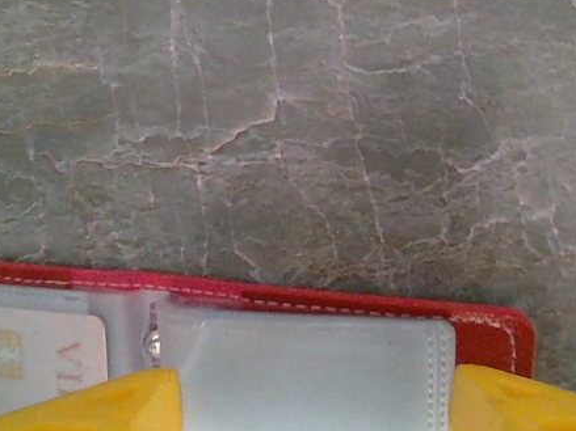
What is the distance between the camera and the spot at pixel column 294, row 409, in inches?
Around 4 inches
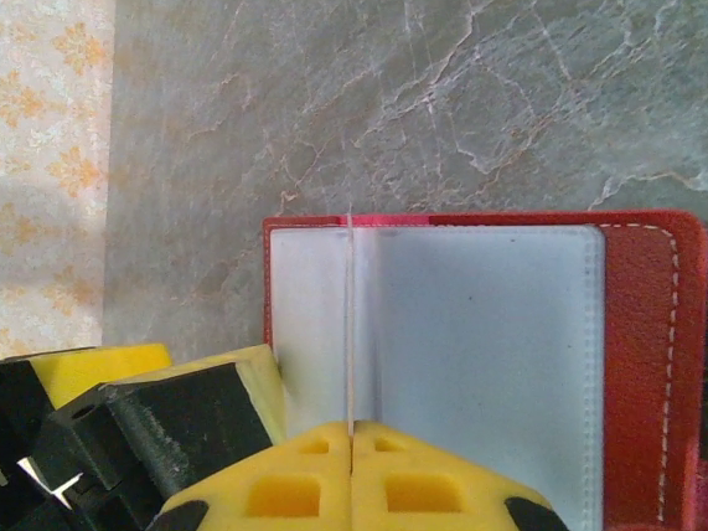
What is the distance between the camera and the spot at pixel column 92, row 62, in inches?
Around 22 inches
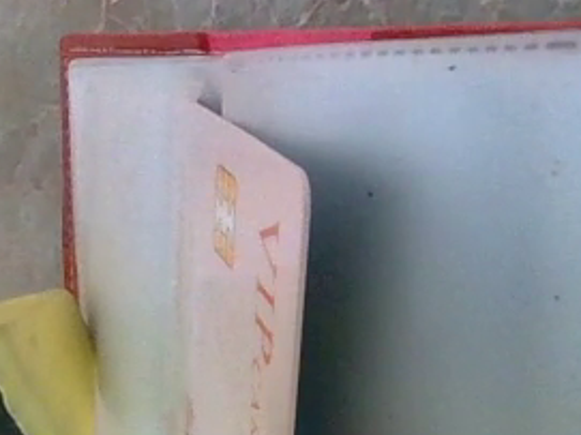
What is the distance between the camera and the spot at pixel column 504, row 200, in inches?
Around 3 inches
